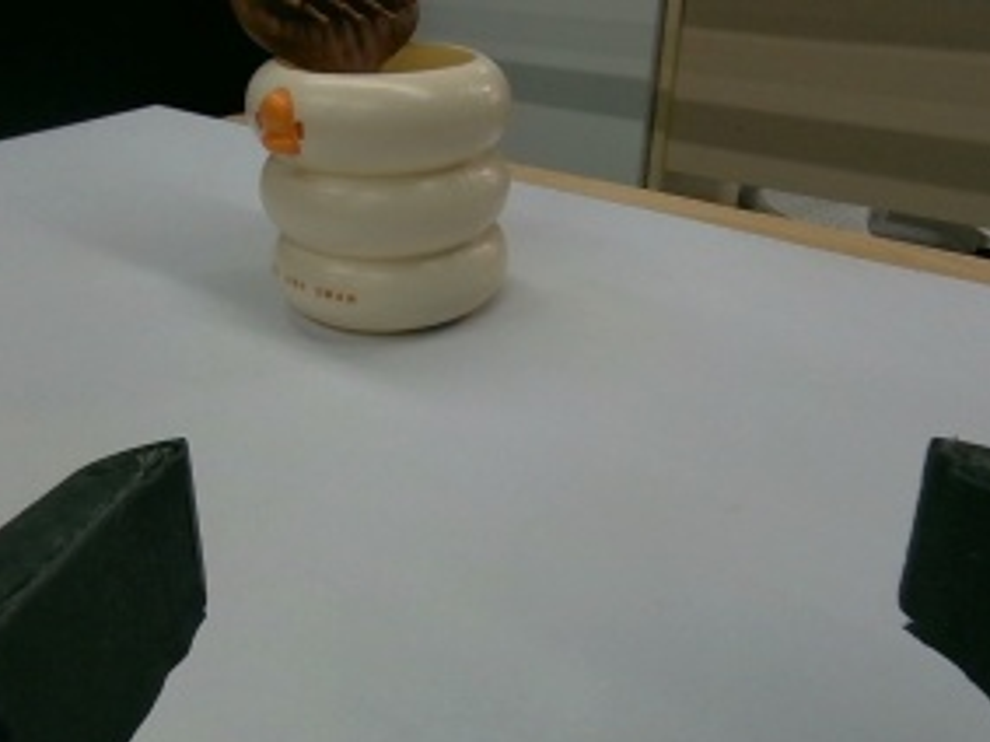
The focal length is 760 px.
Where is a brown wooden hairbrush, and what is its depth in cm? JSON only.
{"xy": [334, 36], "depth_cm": 29.0}
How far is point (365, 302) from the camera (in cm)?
29.9
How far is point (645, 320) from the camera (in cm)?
32.8
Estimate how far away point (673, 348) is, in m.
0.307
